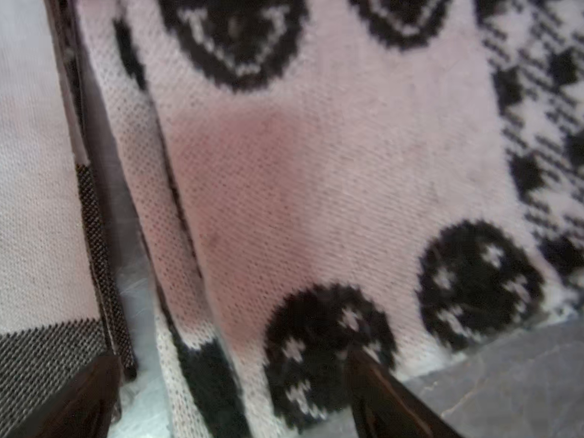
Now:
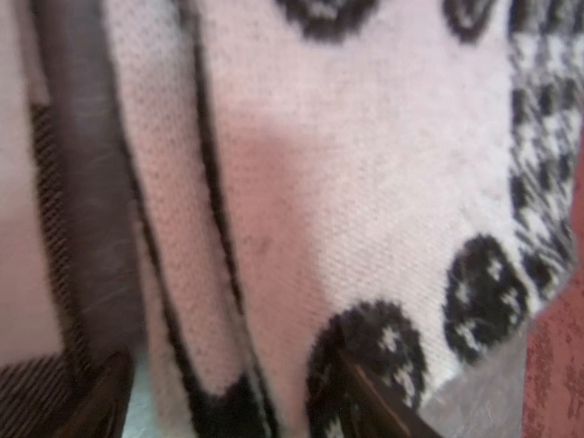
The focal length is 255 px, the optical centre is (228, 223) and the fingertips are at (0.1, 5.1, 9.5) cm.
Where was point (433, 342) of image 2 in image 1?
[406, 325]
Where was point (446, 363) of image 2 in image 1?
[424, 346]
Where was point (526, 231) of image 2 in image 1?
[544, 213]
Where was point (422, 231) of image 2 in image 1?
[379, 222]
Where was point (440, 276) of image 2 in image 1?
[410, 262]
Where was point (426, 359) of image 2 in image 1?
[397, 340]
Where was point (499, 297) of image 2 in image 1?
[499, 284]
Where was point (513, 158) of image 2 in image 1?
[510, 139]
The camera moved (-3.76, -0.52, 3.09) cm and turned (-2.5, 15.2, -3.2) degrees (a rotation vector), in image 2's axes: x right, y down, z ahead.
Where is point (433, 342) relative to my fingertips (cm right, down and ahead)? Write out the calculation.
Same point in image 1: (406, 325)
Lens distortion: small
Corrected for the turn = (406, 325) rotated by (2.5, -15.2, 3.2) degrees = (313, 307)
Disparity in x = 313 - 433 = -120 px
Pixels from centre = 313 - 228 = 85 px
Depth = (focal length * move right - pixels from centre * move ahead) / disparity = (255 * (-3.76) - 85 * 3.09) / (-120) = (-958.8 - 262.65) / (-120) = -1221.45 / (-120) = 10.2 cm
Right of the camera: about 8.2 cm
Down from the camera: about 4.4 cm
From the fingertips = (right, down, depth) - fingertips = (8.2, 4.4, 10.2) - (0.1, 5.1, 9.5) = (8.1, -0.7, 0.7) cm
Would the fingertips close on that exact spot? no
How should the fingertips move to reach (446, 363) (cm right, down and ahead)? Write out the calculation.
Same point in image 1: (424, 346)
Lens distortion: small
Corrected for the turn = (424, 346) rotated by (2.5, -15.2, 3.2) degrees = (325, 324)
Disparity in x = 325 - 446 = -121 px
Pixels from centre = 325 - 228 = 97 px
Depth = (focal length * move right - pixels from centre * move ahead) / disparity = (255 * (-3.76) - 97 * 3.09) / (-121) = (-958.8 - 299.73) / (-121) = -1258.53 / (-121) = 10.4 cm
Right of the camera: about 8.9 cm
Down from the camera: about 5.3 cm
From the fingertips = (right, down, depth) - fingertips = (8.9, 5.3, 10.4) - (0.1, 5.1, 9.5) = (8.8, 0.2, 0.9) cm
Would the fingertips close on that exact spot? no
